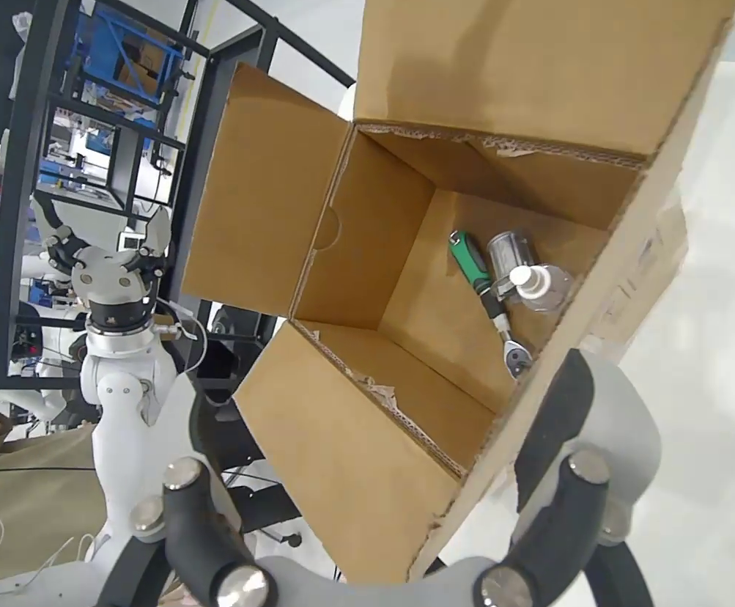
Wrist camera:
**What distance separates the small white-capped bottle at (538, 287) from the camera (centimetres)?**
29.0 cm

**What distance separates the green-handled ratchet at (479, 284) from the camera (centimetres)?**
40.6 cm

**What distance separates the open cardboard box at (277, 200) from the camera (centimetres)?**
39.6 cm

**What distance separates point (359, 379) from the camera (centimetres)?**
33.7 cm

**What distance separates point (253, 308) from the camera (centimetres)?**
42.3 cm

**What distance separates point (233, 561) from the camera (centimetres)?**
6.0 cm

